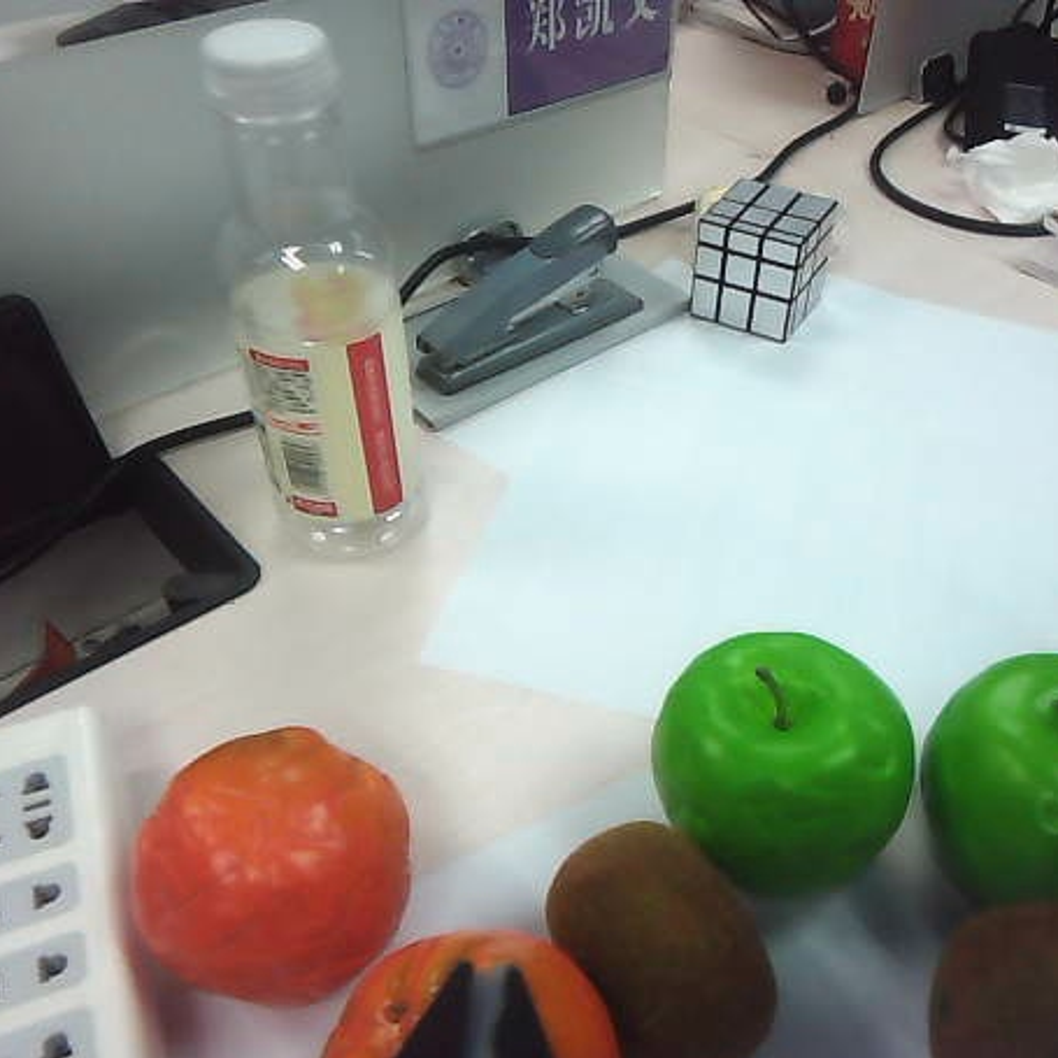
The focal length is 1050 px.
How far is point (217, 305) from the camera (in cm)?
52.5
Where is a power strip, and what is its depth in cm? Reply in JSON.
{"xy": [36, 1024], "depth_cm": 27.7}
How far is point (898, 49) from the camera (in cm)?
78.6
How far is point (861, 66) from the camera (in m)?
0.787
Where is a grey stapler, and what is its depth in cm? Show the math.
Pixel: (547, 296)
Edge pixels: (499, 263), (541, 354)
Size in pixels = √((541 − 499)² + (354 − 263)²) = 100 px
True size ≈ 5.0 cm
Depth = focal length × true size / size in pixels = 1050 × 5.0 / 100 = 52.5 cm
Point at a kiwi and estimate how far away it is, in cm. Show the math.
Pixel: (670, 947)
Edge pixels: (600, 989), (745, 905)
Size in pixels = √((745 − 600)² + (989 − 905)²) = 168 px
True size ≈ 4.6 cm
Depth = focal length × true size / size in pixels = 1050 × 4.6 / 168 = 28.8 cm
